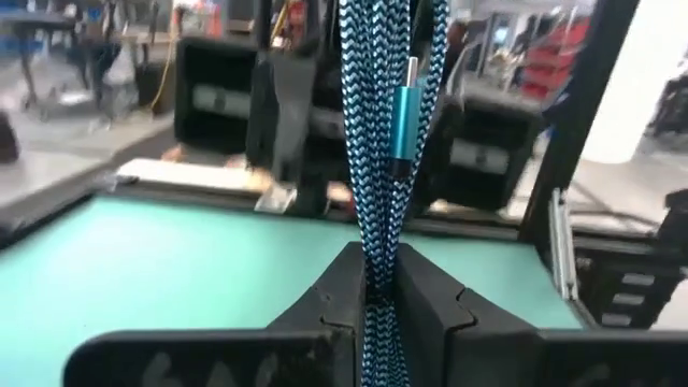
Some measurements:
Of point column 119, row 16 and point column 166, row 251, which lies nearer to the camera?
Answer:
Point column 166, row 251 is nearer the lens.
how far away is point column 374, row 302 from the camera in this shot
Answer:
I'd estimate 10.0 cm.
distance point column 140, row 125 and point column 386, row 118
Answer:
429.6 cm
